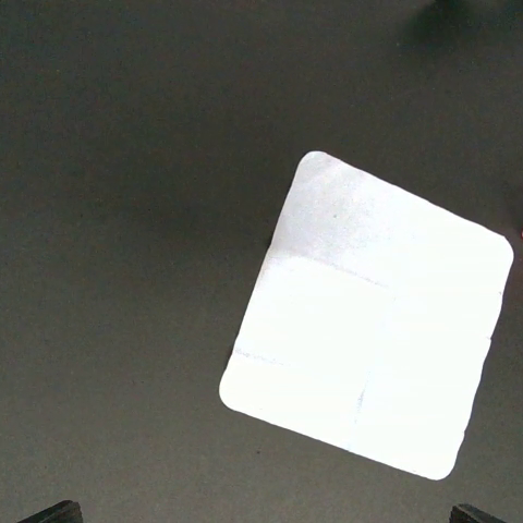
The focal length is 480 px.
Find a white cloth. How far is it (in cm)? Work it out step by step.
Position in the image: (355, 365)
Endpoints: (330, 443), (417, 197)
Size in pixels = √((417 - 330)² + (443 - 197)²) = 261 px
Actual size ≈ 13.7 cm
Distance from the camera = focal length × actual size / size in pixels = 480 × 13.7 / 261 = 25.2 cm
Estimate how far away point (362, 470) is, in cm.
23.9
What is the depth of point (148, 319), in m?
0.223
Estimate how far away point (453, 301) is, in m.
0.258
